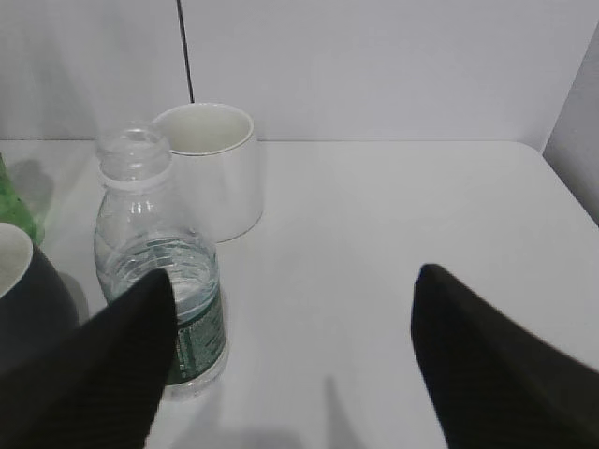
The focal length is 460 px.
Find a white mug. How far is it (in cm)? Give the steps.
Position in the image: (211, 136)
Edge pixels: (196, 104), (244, 232)
Apparent size = √((244 − 196)² + (232 − 104)²) = 137 px
Real size ≈ 11.4 cm
Depth = focal length × real size ÷ apparent size = 460 × 11.4 ÷ 137 = 38.3 cm
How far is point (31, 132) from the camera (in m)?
0.506
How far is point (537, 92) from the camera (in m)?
0.472
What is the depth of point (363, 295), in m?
0.334
